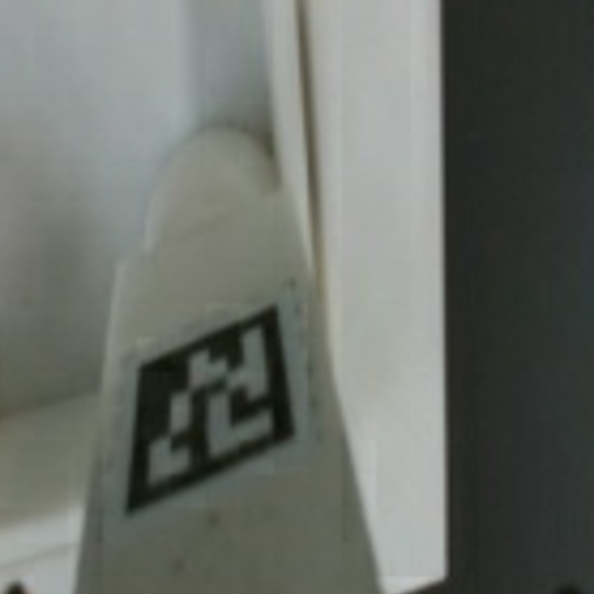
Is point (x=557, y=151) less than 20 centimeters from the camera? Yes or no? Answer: yes
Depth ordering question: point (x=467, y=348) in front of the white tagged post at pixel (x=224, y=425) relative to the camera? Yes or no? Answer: no
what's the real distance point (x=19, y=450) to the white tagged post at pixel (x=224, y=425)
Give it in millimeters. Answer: 75 millimeters
